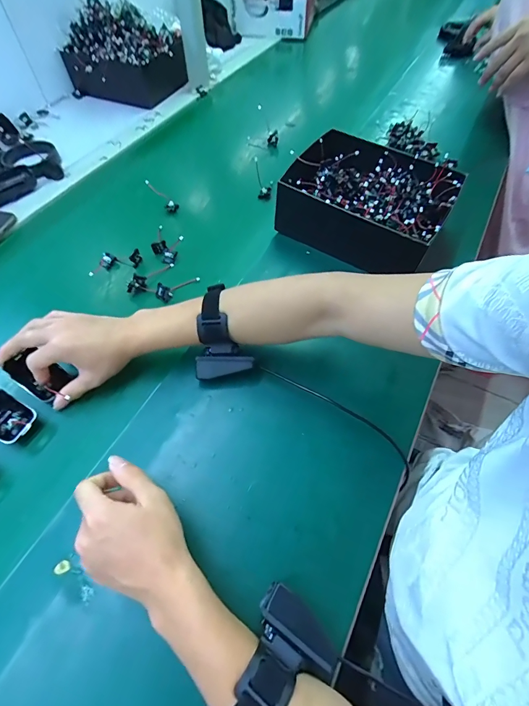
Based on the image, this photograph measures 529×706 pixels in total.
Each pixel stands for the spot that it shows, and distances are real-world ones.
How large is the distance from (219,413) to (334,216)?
31.8cm

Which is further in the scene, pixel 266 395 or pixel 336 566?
pixel 266 395

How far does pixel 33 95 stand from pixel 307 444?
39.18 inches

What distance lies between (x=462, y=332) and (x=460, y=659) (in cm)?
29.1

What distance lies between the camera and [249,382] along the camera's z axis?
434mm

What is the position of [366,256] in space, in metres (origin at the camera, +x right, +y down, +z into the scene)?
(0.154, -0.146, 0.531)

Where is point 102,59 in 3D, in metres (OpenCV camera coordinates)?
(-0.367, -0.664, 0.798)

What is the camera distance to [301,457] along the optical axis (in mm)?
399

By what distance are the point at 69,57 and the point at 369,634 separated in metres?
1.250

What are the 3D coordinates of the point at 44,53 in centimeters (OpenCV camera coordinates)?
(-50.4, -68.5, 80.6)

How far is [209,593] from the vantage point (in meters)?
0.287

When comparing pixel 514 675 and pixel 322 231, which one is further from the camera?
pixel 322 231

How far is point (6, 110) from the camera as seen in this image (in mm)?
769

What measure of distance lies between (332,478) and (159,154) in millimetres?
1015

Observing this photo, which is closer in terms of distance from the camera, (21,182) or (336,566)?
(336,566)

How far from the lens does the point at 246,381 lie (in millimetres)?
434

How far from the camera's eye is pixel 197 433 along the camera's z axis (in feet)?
1.323

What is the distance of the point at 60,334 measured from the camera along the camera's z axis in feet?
1.265

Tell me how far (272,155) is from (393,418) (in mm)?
609

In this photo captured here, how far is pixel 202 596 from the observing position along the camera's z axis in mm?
281

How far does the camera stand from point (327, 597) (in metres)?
0.344

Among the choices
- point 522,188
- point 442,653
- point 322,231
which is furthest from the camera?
point 522,188

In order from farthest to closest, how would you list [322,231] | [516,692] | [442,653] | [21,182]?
[21,182] → [322,231] → [442,653] → [516,692]
